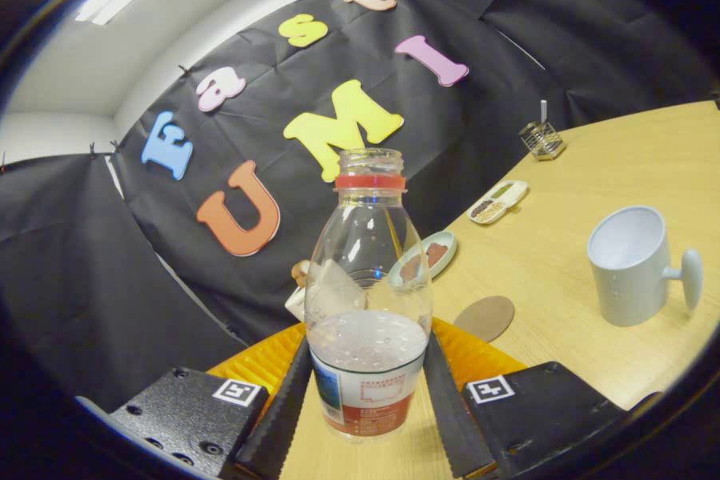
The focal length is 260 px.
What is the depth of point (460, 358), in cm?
9.0
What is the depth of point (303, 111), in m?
0.81
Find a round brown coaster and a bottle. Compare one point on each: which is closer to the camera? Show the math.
Round brown coaster: at (484, 319), depth ≈ 30.3 cm
Bottle: at (367, 288), depth ≈ 9.6 cm
Depths: 9.6 < 30.3
Closer to the camera: bottle
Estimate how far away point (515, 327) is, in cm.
25.0
